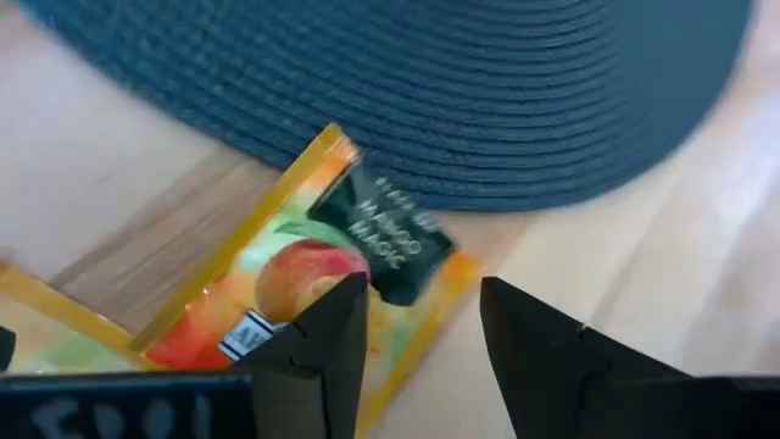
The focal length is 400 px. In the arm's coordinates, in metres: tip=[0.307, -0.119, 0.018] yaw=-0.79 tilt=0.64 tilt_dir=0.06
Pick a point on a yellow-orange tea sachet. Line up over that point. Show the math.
Yellow-orange tea sachet: at (319, 259)
Going straight down, the gripper lands at: (411, 290)
Error right in the image ~ -0.028 m
Error up in the image ~ 0.009 m
Image right, in the arm's axes = (cos(yaw), sin(yaw)) = (cos(-0.79), sin(-0.79)) = (0.704, -0.710)
Image up, in the arm's axes = (-sin(yaw), cos(yaw)) = (0.710, 0.704)
Move = error right * image right + error up * image up = -0.028 * (0.704, -0.710) + 0.009 * (0.710, 0.704) = (-0.013, 0.026) m
New position = tip + move = (0.307, -0.119) + (-0.013, 0.026) = (0.294, -0.093) m
Distance to move = sqrt((-0.013)**2 + 0.026**2) = 0.029 m
Lined up to begin with (within 0.02 m)? 0.029 >= 0.02, so no
